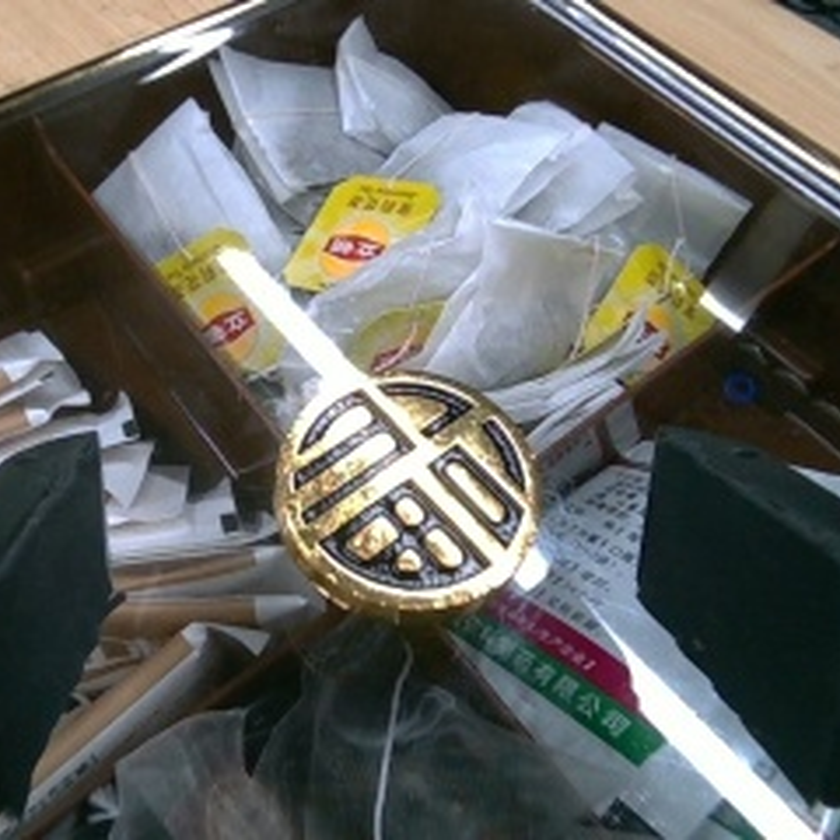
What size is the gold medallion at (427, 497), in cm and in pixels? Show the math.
True span ≈ 3.1 cm
Opposite edges: (278, 497), (533, 497)
Span in pixels = 533 - 278 = 255 px
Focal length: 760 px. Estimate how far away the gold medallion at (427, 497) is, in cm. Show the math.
Depth = focal length · true span / span in pixels = 760 · 3.1 / 255 = 9.2 cm
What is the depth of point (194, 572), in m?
0.119
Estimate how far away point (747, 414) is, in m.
0.188
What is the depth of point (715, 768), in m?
0.110
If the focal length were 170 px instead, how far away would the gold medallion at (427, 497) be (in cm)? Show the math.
Depth = focal length · true span / span in pixels = 170 · 3.1 / 255 = 2.1 cm
